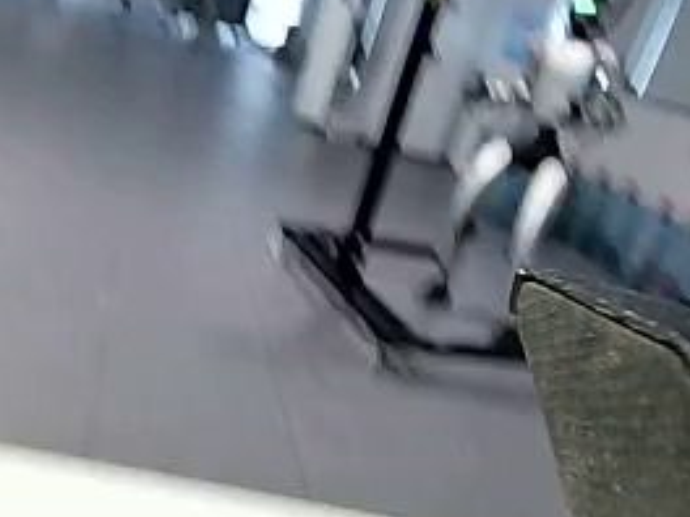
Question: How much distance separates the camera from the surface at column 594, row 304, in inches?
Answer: The surface at column 594, row 304 sits about 3.5 in away.

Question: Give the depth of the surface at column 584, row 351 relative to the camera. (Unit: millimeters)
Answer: About 91 mm from the camera.

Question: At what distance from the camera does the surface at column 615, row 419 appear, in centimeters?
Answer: 8.5 cm, roughly.

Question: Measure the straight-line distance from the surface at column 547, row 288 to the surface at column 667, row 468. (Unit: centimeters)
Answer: Close to 2.9 cm.

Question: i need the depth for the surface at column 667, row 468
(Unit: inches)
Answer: About 3.0 in.

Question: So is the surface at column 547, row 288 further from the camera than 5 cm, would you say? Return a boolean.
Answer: True

